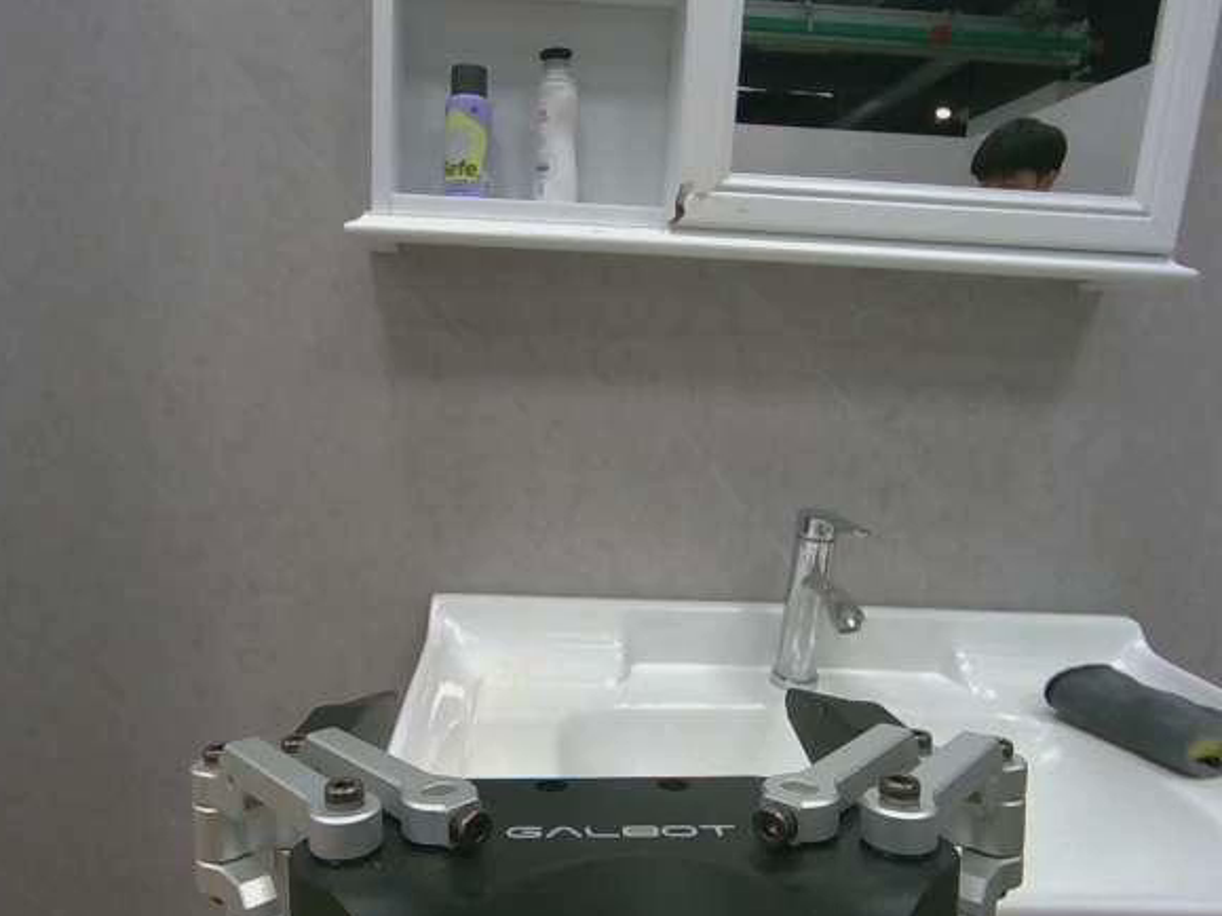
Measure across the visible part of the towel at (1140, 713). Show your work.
Actual size ≈ 6.8 cm
Opposite edges: (1125, 751), (1151, 686)
Size in the image = √((1151 − 1125)² + (751 − 686)²) = 70 px
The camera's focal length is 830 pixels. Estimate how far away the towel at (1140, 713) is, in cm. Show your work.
Distance = focal length × actual size / size in the image = 830 × 6.8 / 70 = 80.6 cm
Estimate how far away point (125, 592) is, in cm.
92.0
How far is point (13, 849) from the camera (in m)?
0.977
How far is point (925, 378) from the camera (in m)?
0.906
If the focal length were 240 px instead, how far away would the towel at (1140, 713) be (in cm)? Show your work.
Distance = focal length × actual size / size in the image = 240 × 6.8 / 70 = 23.3 cm
